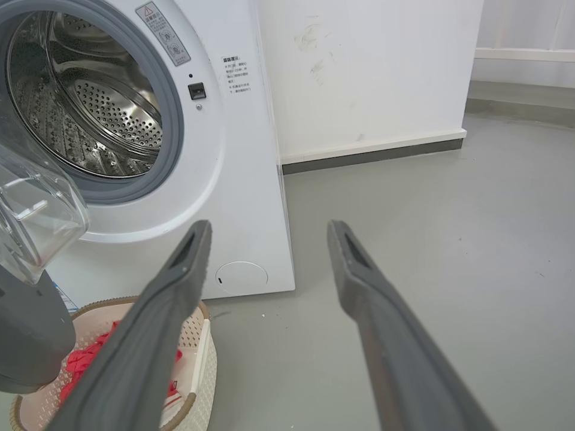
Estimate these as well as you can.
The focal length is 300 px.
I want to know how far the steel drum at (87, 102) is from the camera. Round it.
About 0.77 meters
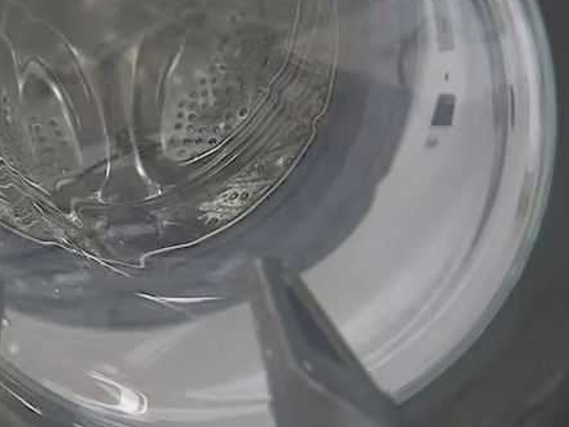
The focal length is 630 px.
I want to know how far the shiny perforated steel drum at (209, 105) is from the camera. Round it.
About 0.41 meters
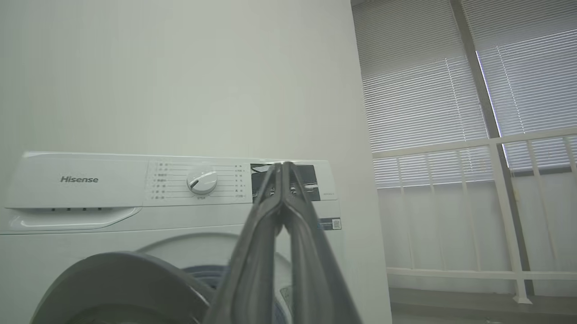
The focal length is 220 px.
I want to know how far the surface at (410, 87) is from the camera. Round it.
About 1.66 meters
